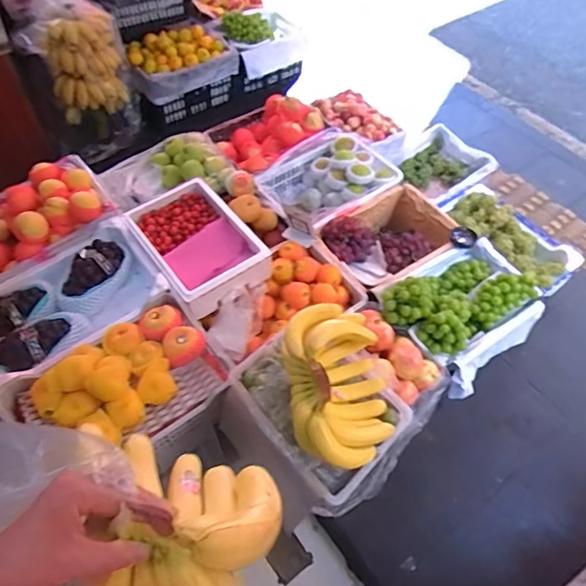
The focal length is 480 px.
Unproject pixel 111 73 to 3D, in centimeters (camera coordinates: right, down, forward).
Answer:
(-87.0, -104.9, 227.5)

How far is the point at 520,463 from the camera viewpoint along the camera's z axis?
1570mm

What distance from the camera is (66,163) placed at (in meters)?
1.754

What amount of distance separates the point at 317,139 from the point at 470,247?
0.786 meters

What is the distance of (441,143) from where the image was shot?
242.6cm

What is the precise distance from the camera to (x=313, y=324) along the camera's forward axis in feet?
3.545

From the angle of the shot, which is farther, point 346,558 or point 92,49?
point 92,49

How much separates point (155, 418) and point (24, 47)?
1932mm

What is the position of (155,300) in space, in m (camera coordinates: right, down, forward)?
(-0.395, 0.023, 1.367)

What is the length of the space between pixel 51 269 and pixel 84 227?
165mm

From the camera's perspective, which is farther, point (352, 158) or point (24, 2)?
point (24, 2)

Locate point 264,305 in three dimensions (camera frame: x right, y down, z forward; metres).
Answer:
(-0.095, 0.041, 1.559)

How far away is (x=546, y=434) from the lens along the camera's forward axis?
162.9cm

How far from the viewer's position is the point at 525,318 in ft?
5.228

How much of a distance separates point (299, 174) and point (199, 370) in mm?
1095

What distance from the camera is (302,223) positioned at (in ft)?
5.313

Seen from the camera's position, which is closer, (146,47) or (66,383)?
(66,383)

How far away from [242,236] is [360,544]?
1025mm

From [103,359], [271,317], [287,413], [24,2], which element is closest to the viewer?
[287,413]

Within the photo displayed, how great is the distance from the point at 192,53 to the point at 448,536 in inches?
95.75

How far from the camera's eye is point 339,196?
1.967 metres

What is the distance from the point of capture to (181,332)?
4.249 feet

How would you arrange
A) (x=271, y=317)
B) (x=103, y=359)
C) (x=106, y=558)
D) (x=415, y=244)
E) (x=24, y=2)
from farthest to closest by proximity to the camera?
(x=24, y=2) → (x=415, y=244) → (x=271, y=317) → (x=103, y=359) → (x=106, y=558)
